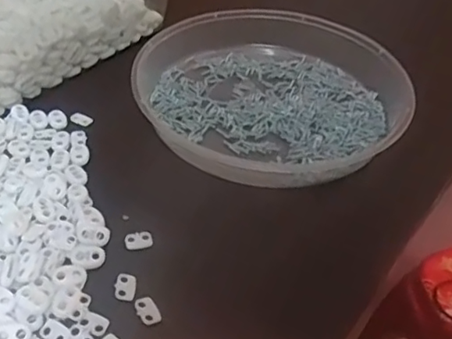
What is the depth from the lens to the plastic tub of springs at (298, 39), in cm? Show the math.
Opposite edges: (132, 94), (415, 94)
Real size parallel to the image plane ≈ 25.1 cm
Apparent size = 415 - 132 = 283 px
Focal length ≈ 570 px
Depth = focal length × real size / apparent size = 570 × 25.1 / 283 = 50.6 cm
